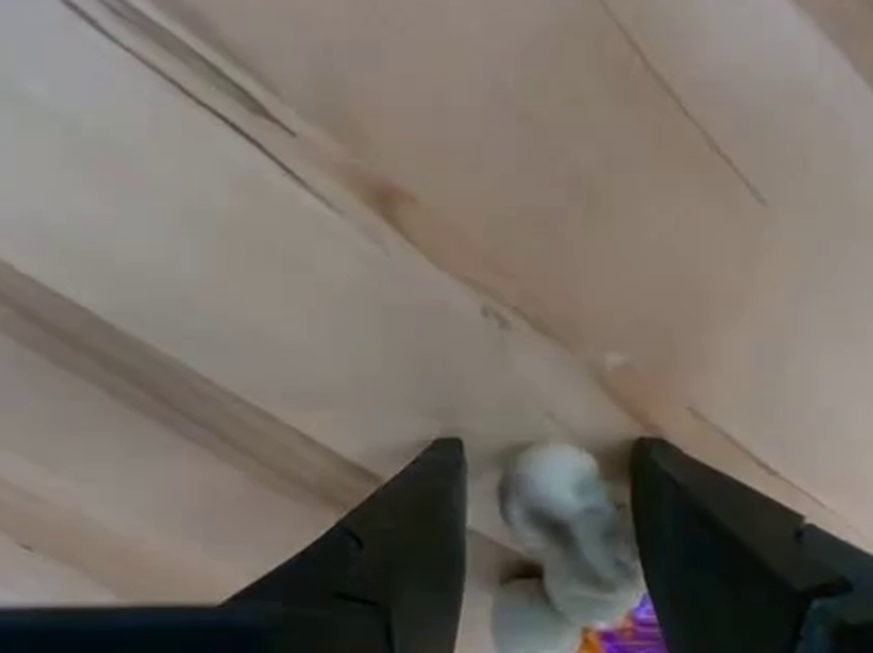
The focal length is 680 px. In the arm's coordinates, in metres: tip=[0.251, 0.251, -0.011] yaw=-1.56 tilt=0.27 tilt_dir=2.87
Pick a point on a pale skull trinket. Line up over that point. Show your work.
Pale skull trinket: pixel (560, 520)
Going straight down, the gripper lands at: (559, 464)
Error right in the picture: about 0.001 m
Error up in the picture: about -0.007 m
Picture right, in the arm's axes = (cos(yaw), sin(yaw)) = (cos(-1.56), sin(-1.56)) = (0.011, -1.000)
Picture up, in the arm's axes = (-sin(yaw), cos(yaw)) = (1.000, 0.011)
Move = error right * picture right + error up * picture up = 0.001 * (0.011, -1.000) + (-0.007) * (1.000, 0.011) = (-0.007, -0.001) m
Target = tip + move = (0.251, 0.251) + (-0.007, -0.001) = (0.244, 0.250) m
Length of the move = sqrt((-0.007)^2 + (-0.001)^2) = 0.007 m
Already lined up (within 0.02 m)? 0.007 < 0.02, so yes
